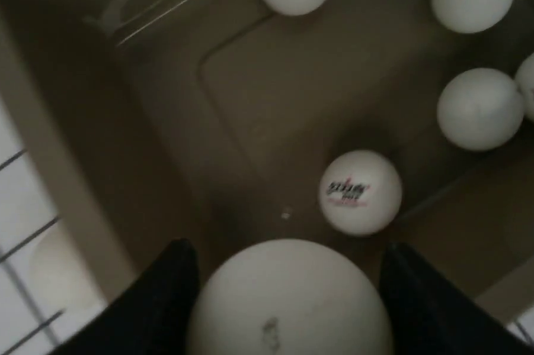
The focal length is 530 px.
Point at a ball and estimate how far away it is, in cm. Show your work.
Position in the image: (290, 300)
Edges: (198, 297), (379, 297)
Span in pixels = 379 - 198 = 181 px
Physical span ~ 3.5 cm
Distance = focal length * physical span / span in pixels = 530 * 3.5 / 181 = 10.2 cm
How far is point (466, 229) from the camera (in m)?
0.25
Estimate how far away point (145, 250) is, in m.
0.22
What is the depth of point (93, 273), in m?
0.21
